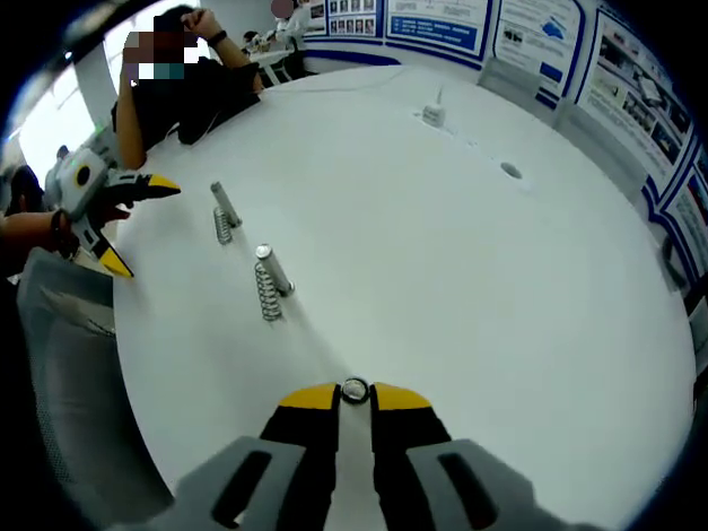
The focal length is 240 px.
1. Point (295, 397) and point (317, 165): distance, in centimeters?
28 centimeters.
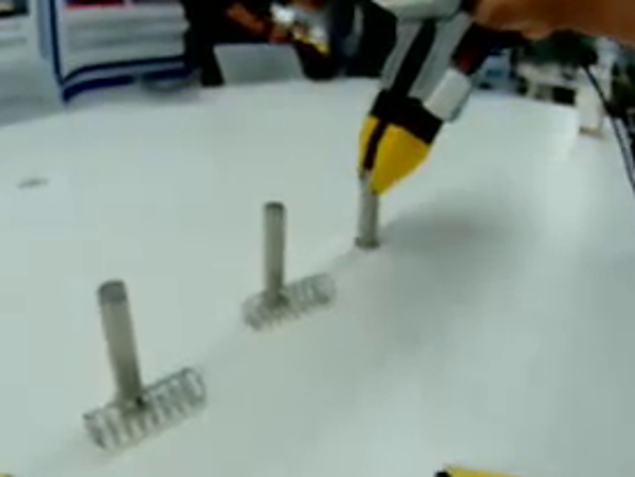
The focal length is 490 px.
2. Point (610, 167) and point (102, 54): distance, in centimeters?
233 centimeters.
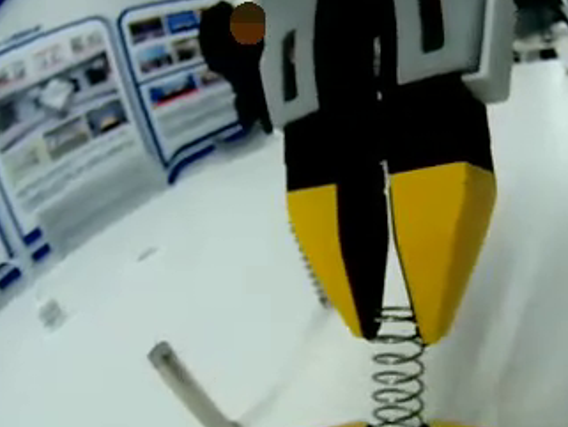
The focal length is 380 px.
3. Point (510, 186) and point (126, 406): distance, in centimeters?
34 centimeters.
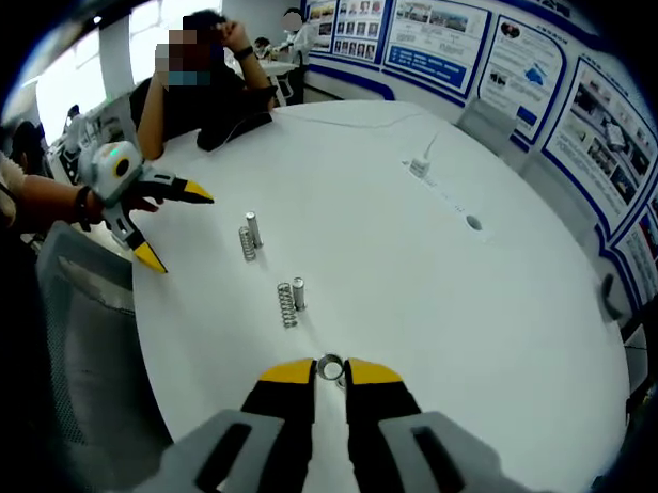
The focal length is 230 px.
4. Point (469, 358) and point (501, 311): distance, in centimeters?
11 centimeters.
